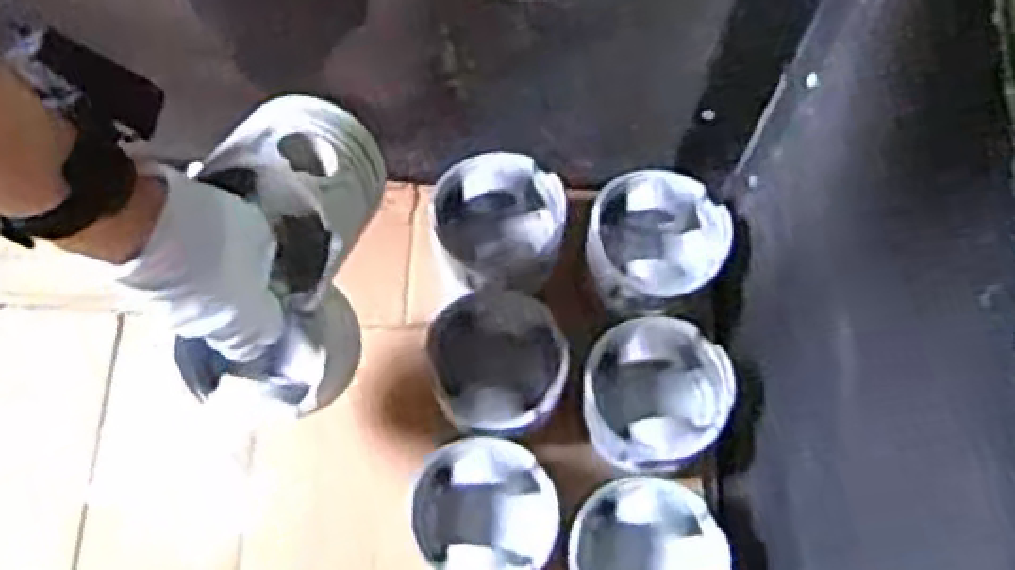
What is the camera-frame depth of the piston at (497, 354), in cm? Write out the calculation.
Opposite edges: (499, 289), (499, 437)
Real size parallel to the image plane: about 10.3 cm
Size in the image = 437 - 289 = 148 px
Focal length: about 1060 px
Depth = focal length * real size / size in the image = 1060 * 10.3 / 148 = 73.8 cm
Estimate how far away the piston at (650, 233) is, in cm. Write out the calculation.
Opposite edges: (585, 241), (734, 241)
Real size parallel to the image plane: about 10.7 cm
Size in the image = 734 - 585 = 149 px
Depth = focal length * real size / size in the image = 1060 * 10.7 / 149 = 76.1 cm
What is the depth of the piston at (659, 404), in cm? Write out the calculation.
Opposite edges: (659, 315), (659, 473)
Real size parallel to the image plane: about 10.6 cm
Size in the image = 473 - 315 = 158 px
Depth = focal length * real size / size in the image = 1060 * 10.6 / 158 = 71.1 cm
